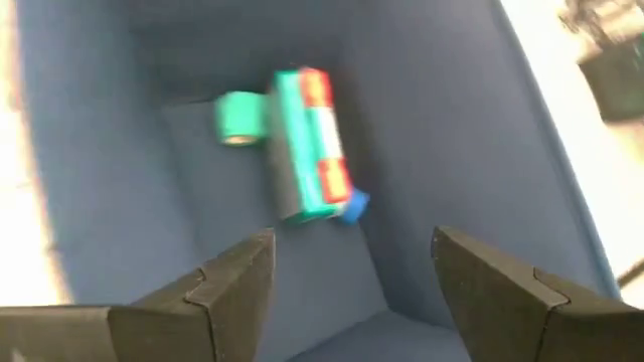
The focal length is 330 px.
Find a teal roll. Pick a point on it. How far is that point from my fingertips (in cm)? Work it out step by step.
Where the fingertips would meet: at (355, 238), depth ≈ 10.9 cm
Teal roll: at (238, 115), depth ≈ 37.9 cm
Forward = object depth - fingertip depth = 37.9 - 10.9 = 27.0 cm
Right of the fingertips ≈ -10.9 cm
Down from the fingertips ≈ -9.7 cm
Straight-line distance = √(forward² + right² + down²) = √(27.0² + (-10.9)² + (-9.7)²) = 30.7 cm
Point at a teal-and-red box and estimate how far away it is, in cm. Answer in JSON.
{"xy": [306, 141], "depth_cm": 30.8}
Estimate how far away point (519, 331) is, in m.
0.07
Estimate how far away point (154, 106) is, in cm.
33.9
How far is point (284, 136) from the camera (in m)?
0.33
